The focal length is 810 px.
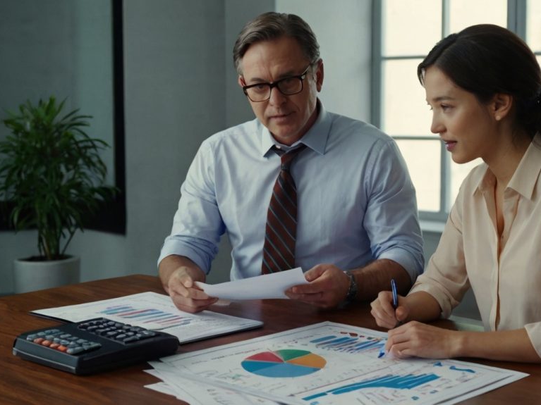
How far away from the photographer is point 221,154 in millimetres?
2520

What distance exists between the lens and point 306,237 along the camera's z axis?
92.2 inches

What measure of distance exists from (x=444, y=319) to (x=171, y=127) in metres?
3.14

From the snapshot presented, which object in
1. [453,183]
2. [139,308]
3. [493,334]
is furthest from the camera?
[453,183]

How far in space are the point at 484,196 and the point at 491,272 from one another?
168 millimetres

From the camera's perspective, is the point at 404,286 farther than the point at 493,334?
Yes

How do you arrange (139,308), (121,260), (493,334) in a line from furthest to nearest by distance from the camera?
(121,260) → (139,308) → (493,334)

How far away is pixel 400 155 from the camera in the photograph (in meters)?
2.43

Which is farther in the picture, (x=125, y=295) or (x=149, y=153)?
(x=149, y=153)

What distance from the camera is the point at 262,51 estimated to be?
2.30 m

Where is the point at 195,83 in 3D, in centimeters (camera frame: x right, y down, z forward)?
(-42, -67, 461)

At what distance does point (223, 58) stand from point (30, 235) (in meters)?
1.95

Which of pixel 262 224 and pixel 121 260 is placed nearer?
pixel 262 224

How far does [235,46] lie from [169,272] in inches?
27.3

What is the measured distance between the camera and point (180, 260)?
2318 mm

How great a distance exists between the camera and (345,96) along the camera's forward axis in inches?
171

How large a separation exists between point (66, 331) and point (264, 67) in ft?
3.35

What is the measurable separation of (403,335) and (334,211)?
913 mm

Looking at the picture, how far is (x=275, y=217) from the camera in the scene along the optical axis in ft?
7.63

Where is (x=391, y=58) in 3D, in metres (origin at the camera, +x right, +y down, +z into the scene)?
(0.66, -0.78, 4.41)

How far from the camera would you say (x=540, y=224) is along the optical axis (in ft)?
5.26

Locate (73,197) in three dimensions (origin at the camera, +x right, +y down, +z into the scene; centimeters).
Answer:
(-118, -3, 491)

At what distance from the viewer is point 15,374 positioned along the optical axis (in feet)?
4.70
